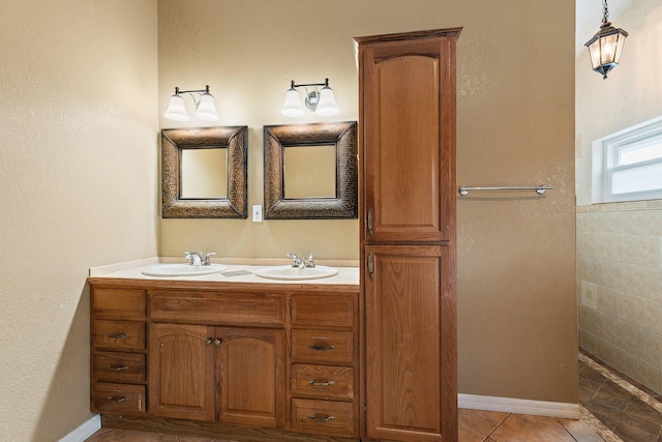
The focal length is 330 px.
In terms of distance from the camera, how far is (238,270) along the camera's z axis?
6.71ft

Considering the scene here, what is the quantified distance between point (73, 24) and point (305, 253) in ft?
5.77

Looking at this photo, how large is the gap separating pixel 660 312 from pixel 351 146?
2.28 m

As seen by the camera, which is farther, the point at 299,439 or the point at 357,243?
the point at 357,243

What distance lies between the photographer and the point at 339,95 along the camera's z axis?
217 centimetres

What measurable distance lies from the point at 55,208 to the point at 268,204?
1110 millimetres

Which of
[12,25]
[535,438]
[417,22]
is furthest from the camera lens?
[417,22]

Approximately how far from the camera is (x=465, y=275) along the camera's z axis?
2.05m

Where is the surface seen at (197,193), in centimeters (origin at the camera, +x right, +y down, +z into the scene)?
(-94, -20, 234)

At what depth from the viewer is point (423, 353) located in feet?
5.11

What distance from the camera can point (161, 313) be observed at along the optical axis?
5.71ft

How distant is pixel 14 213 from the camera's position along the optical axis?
145 cm

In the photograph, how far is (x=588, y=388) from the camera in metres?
2.26

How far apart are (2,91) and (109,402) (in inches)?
61.8

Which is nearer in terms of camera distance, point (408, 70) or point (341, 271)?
point (408, 70)

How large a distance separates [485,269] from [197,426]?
73.3 inches

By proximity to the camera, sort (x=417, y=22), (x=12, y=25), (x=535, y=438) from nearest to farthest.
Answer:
(x=12, y=25)
(x=535, y=438)
(x=417, y=22)

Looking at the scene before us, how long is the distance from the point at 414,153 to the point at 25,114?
176cm

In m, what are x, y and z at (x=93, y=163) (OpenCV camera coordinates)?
(-1.30, -0.32, 1.83)

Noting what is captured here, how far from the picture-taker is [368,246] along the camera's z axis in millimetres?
1591

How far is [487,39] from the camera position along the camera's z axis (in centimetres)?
203

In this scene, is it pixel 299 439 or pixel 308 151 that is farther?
pixel 308 151

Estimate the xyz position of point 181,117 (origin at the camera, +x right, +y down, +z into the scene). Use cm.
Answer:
(-100, -69, 224)
